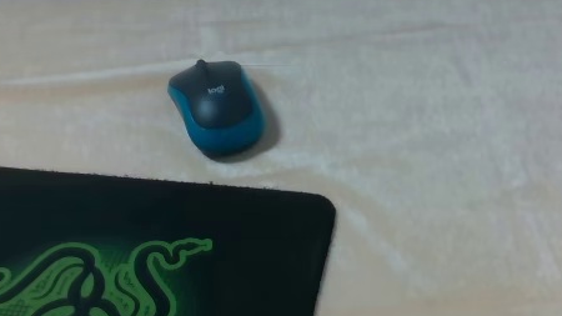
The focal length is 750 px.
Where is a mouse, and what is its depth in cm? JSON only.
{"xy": [214, 95], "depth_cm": 51.0}
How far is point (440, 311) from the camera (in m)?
0.43
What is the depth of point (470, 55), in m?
0.58
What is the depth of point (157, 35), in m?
0.62
